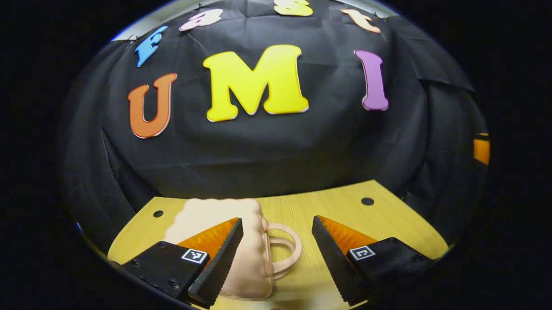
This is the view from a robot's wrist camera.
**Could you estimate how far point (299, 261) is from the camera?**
0.262 m

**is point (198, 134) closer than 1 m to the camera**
yes

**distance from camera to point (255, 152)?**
0.474 m

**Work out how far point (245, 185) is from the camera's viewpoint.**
0.522 m

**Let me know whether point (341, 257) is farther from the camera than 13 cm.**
no

